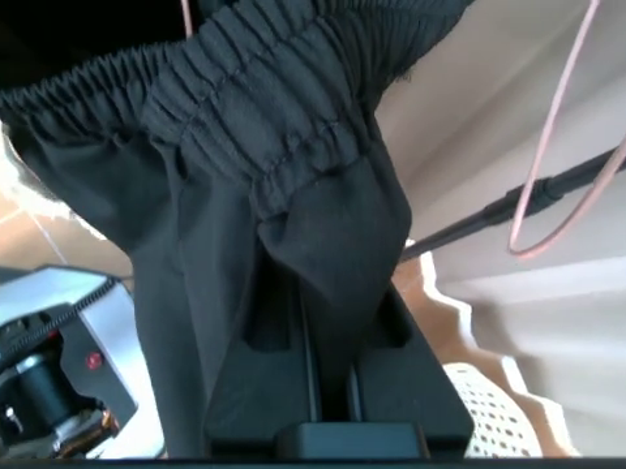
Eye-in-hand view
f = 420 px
**Question:** Please determine how far apart point 518,368 and point 39,232 are.
Options: 74.5 centimetres | 134.0 centimetres
**Answer:** 134.0 centimetres

**Question:** I need the actual distance from point 570,123 to point 118,261, not the on-screen one.
Options: 182.1 centimetres | 58.4 centimetres | 103.1 centimetres
**Answer:** 103.1 centimetres

**Question:** Can you tell how far point 471,271 is from the camera?
Options: 54.0 centimetres | 105.0 centimetres | 397.4 centimetres | 204.3 centimetres
**Answer:** 105.0 centimetres

**Question:** Give me the direct distance from point 500,355 to point 599,226.
Options: 196.1 centimetres | 354.6 centimetres | 60.0 centimetres | 108.5 centimetres
**Answer:** 60.0 centimetres

